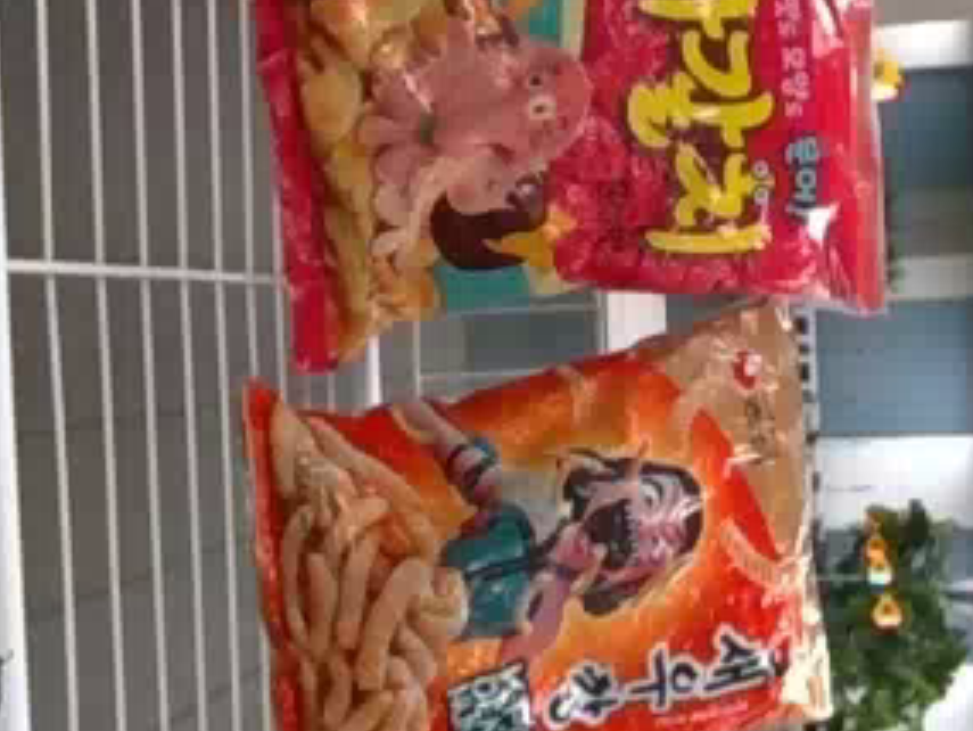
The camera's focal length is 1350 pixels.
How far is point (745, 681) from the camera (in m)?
0.494
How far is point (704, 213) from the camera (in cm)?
46.4
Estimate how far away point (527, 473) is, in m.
0.453
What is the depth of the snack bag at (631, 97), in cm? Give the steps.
Actual size: about 21.0 cm
Opposite edges: (273, 123), (869, 81)
Size in the image = sqrt((869 - 273)^2 + (123 - 81)^2) = 597 px
Depth = focal length * actual size / size in the image = 1350 * 21.0 / 597 = 47.5 cm
